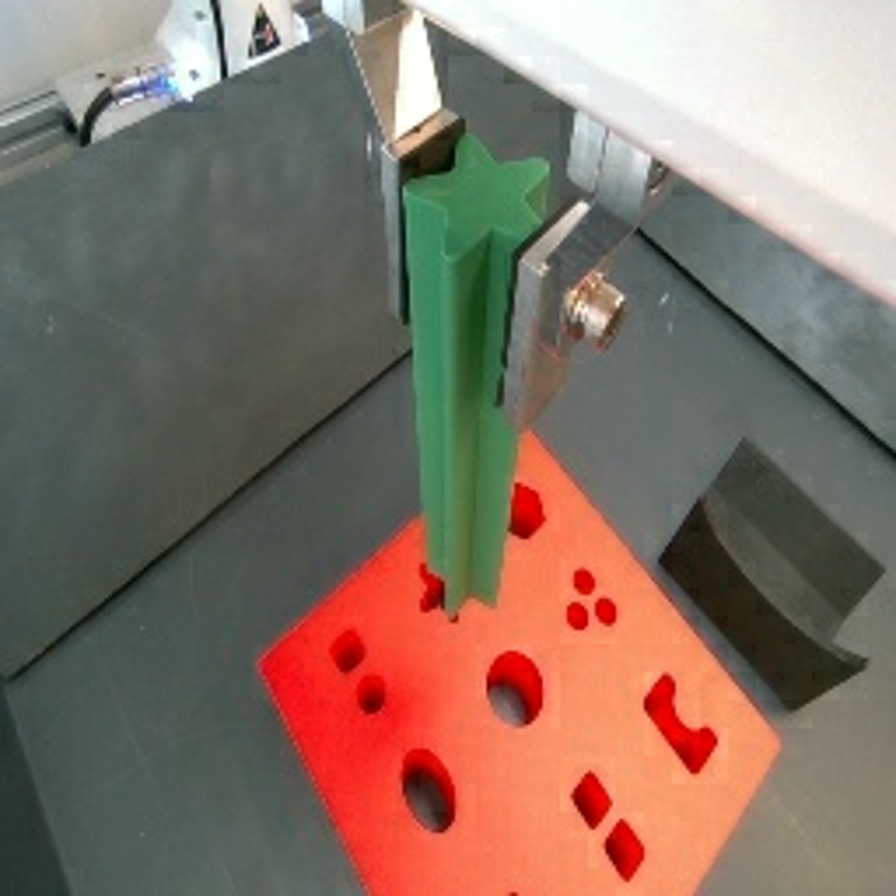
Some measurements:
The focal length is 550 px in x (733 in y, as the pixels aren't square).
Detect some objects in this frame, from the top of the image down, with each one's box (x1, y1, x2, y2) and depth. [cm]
1. red board with holes: [262, 438, 777, 896]; 32.7 cm
2. black curved block: [662, 441, 882, 710]; 43.9 cm

